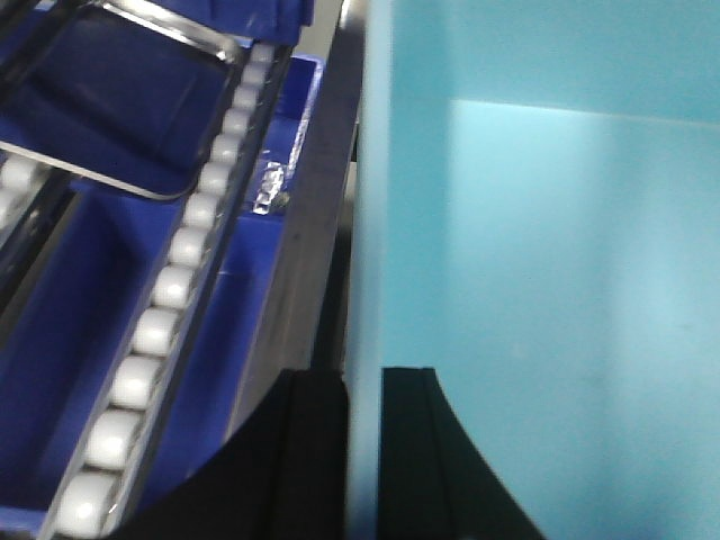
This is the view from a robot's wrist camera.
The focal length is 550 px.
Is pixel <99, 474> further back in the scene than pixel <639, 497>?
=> Yes.
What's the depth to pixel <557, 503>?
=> 8.3 inches.
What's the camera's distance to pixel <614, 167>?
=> 8.7 inches.
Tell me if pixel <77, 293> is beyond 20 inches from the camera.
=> Yes.
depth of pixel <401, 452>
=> 3.5 inches.
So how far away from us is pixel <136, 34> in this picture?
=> 22.5 inches.
